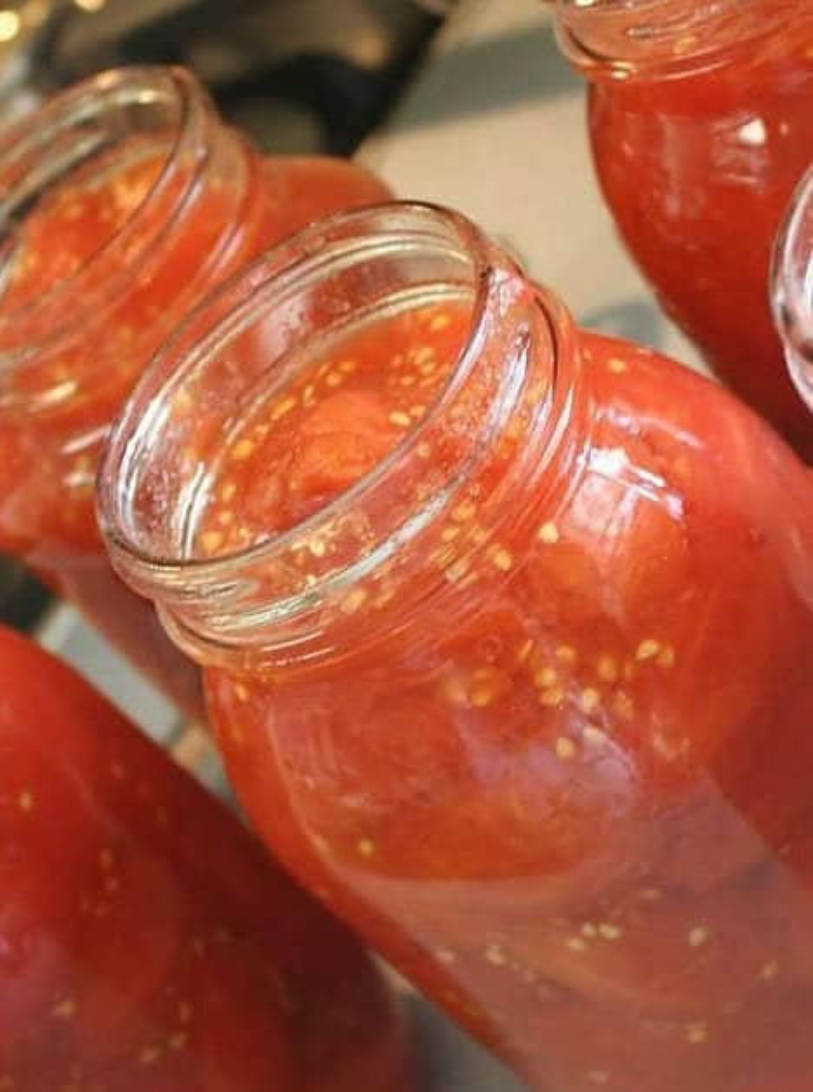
Input: teleop here, will the screw thread on jar at pixel [377, 503] fit between the pads at 1 inch open? Answer yes or no.
Output: no
Input: Whats the length of the jar rim at pixel [237, 320]
I need it in inches.
Output: 2.7 inches
Input: i need the depth for the screw thread on jar at pixel [377, 503]
I need it in inches.
Output: 14.0 inches
